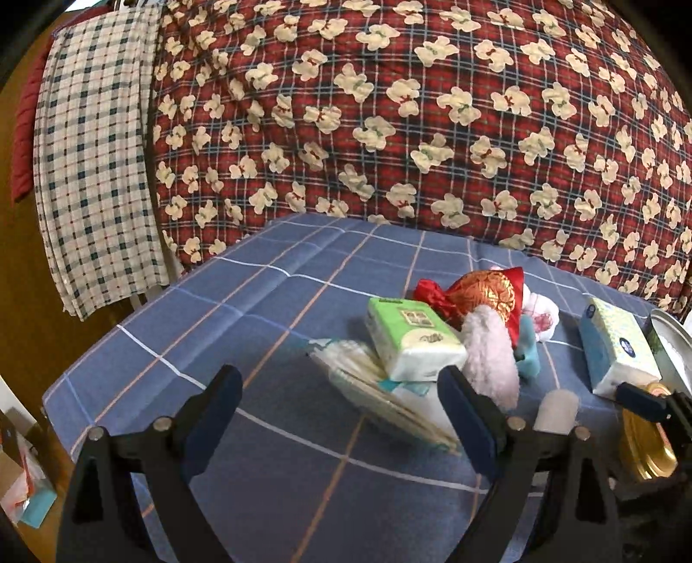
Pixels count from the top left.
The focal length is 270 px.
(1) What's the range from the camera to the spot at x=280, y=292 in mm?
Solution: Roughly 296 mm
(2) Distance from camera: which is greater, the spot at x=439, y=294 or the flat plastic-wrapped pack located at x=381, y=399?
Solution: The spot at x=439, y=294
(3) what is distance of the spot at x=243, y=415 to the camera
Measure in mm.
Solution: Roughly 163 mm
(4) Can you tell if the spot at x=467, y=507 is closer to the camera than the spot at x=446, y=95? Return a boolean.
Solution: True
(5) What is the true 3D distance from the flat plastic-wrapped pack located at x=381, y=399 to the spot at x=243, y=415 in mm?
Solution: Roughly 97 mm
(6) Now find how far the spot at x=467, y=507 is from the spot at x=482, y=371. Measure in mm.
Solution: Roughly 89 mm
(7) From where this photo was taken, how far away is the spot at x=462, y=477 in mm?
Solution: Roughly 125 mm
